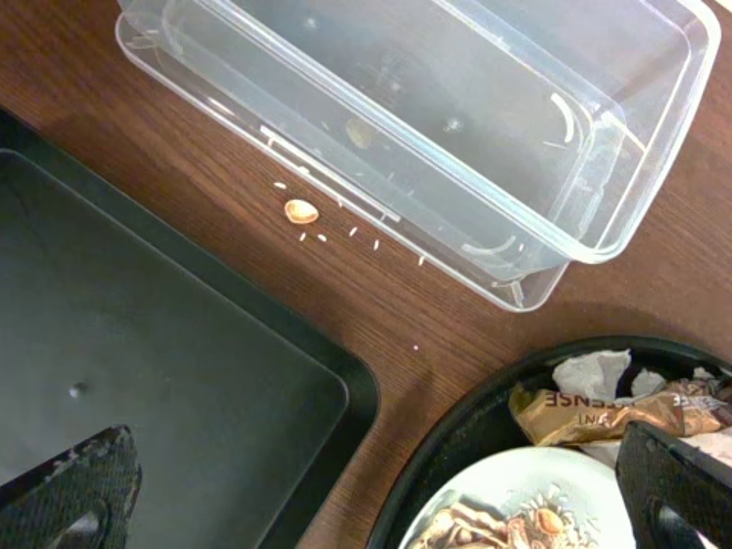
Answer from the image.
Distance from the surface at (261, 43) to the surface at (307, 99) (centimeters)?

6.6

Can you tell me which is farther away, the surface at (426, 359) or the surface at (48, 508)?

surface at (426, 359)

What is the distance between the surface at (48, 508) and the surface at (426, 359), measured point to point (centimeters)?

24.9

